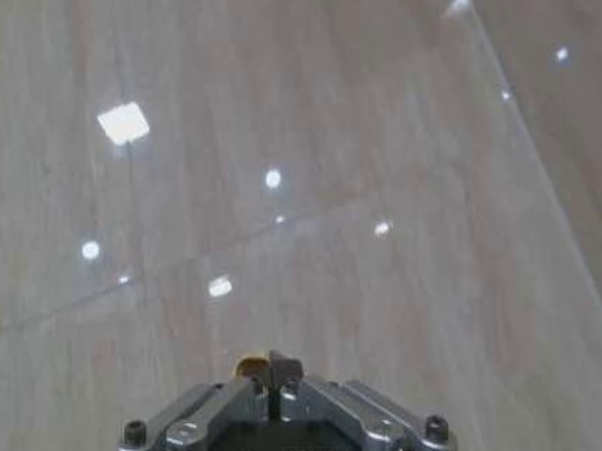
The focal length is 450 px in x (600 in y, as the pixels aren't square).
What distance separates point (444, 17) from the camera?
0.642 metres

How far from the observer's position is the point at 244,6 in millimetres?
666

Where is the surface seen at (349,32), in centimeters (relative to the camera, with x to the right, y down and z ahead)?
(6.5, -20.4, 64.2)

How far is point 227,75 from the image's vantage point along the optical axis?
2.076 feet

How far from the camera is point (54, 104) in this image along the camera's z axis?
24.96 inches

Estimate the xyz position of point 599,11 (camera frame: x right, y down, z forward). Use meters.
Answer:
(0.265, -0.144, 0.433)

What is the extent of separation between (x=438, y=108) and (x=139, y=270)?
41.9 cm

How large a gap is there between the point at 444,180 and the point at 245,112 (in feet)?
0.877

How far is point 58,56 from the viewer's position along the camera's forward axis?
65.8cm

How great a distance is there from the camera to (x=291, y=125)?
1.991 feet

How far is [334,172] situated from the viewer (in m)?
0.586

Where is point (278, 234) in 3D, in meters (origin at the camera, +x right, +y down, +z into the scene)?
(-0.031, 0.008, 0.566)

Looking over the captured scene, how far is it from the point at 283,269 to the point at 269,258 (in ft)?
0.067

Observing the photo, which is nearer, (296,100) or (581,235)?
(581,235)

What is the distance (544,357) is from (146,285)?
18.33 inches

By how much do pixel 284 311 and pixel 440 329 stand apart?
0.180 m

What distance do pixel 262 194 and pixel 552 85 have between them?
338 mm

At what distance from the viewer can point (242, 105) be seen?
618 mm

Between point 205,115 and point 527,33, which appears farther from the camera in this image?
point 205,115

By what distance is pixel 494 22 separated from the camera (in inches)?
23.39

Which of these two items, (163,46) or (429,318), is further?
(163,46)
